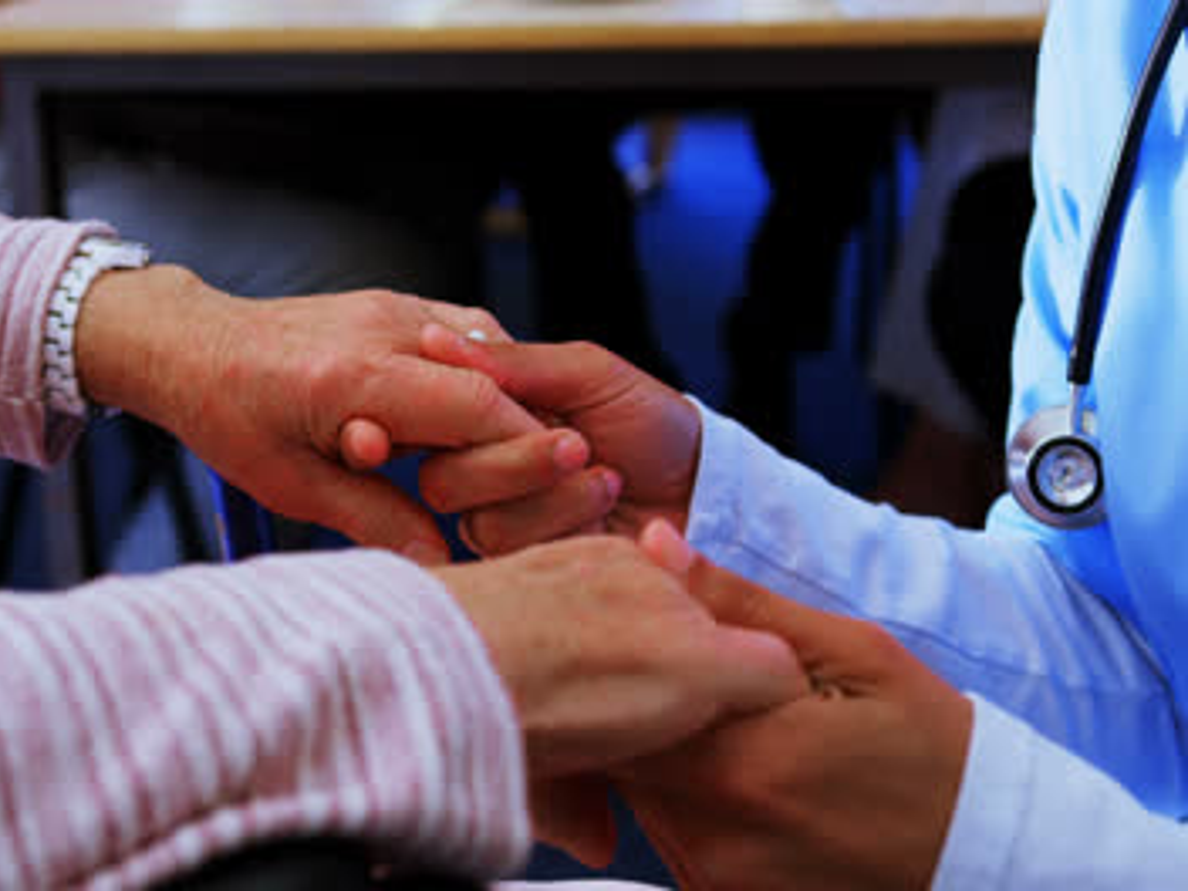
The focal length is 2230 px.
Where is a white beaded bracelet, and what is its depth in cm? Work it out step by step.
Pixel: (72, 312)
Edges: (48, 406), (106, 241)
Apparent size = sqrt((106 - 48)**2 + (406 - 241)**2) = 175 px
True size ~ 6.5 cm
Distance from the camera = focal length * true size / apparent size = 2230 * 6.5 / 175 = 82.8 cm
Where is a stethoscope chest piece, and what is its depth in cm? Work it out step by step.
Pixel: (1058, 470)
Edges: (1041, 413), (1074, 528)
Apparent size = sqrt((1074 - 1041)**2 + (528 - 413)**2) = 120 px
True size ~ 4.3 cm
Distance from the camera = focal length * true size / apparent size = 2230 * 4.3 / 120 = 79.9 cm
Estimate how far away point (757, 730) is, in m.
0.656
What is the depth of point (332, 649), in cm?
56.9
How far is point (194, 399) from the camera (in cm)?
83.5
